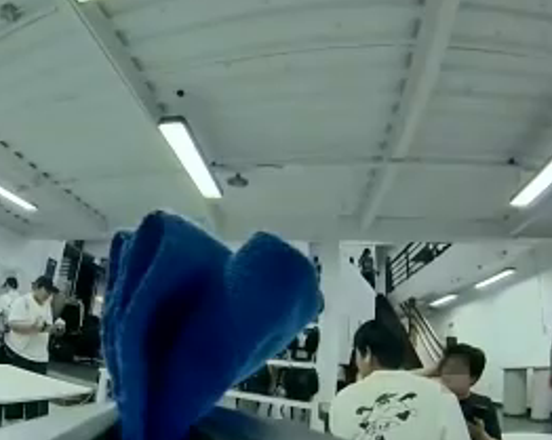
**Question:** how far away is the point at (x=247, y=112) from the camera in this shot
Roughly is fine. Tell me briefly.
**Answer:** Around 8 feet.

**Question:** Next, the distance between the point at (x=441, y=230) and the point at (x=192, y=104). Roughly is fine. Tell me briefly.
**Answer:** Estimated: 11 feet.

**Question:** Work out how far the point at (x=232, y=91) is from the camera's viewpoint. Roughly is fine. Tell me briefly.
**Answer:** 7 feet or so.

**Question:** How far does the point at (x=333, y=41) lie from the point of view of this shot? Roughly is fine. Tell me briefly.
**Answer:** 6 feet from the camera.

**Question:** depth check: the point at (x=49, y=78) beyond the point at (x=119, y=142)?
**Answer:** no

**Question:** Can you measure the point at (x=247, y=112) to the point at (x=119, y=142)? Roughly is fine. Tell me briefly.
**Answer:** 4 feet

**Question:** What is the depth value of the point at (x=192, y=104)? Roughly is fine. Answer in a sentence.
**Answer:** It's about 8 feet away.

